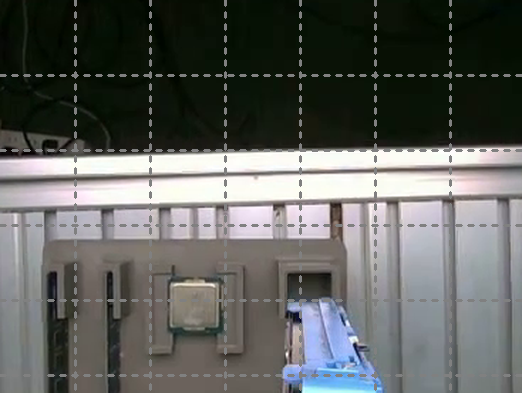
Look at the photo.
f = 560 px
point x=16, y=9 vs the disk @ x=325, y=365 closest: The disk @ x=325, y=365
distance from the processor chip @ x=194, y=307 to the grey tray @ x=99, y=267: 7.0 centimetres
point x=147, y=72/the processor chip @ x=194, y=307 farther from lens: Point x=147, y=72
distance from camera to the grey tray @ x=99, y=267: 38.1 centimetres
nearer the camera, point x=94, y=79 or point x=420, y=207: Point x=420, y=207
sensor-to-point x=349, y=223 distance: 39.1 centimetres
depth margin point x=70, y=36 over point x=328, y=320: 104.4 centimetres
